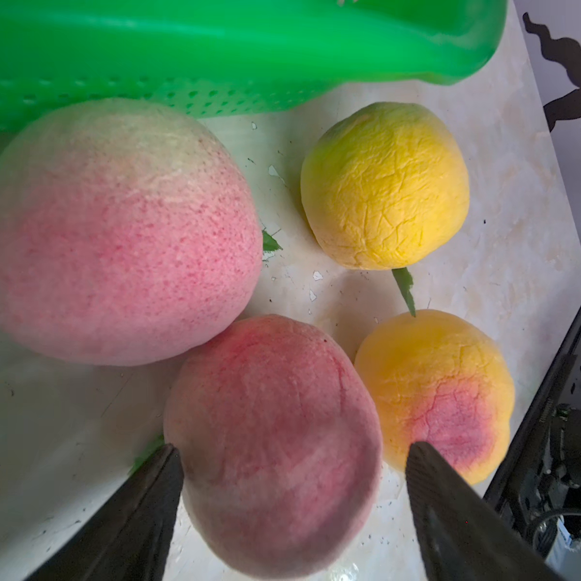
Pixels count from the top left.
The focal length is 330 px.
The gap between the jaw tips and the larger pink peach at pixel (117, 235) is about 7.5 cm.
The along-axis distance from the fingertips to the blushed yellow-orange peach at pixel (430, 366) works out to 4.6 cm.
In the left-right direction, the blushed yellow-orange peach at pixel (430, 366) is displaced from the claw by 6.0 cm to the right.
